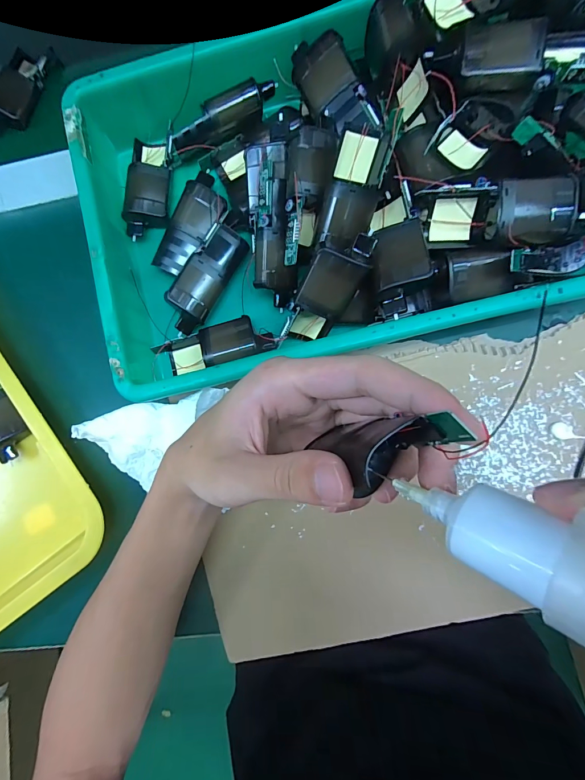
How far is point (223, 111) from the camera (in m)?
0.271
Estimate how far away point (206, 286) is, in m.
0.268
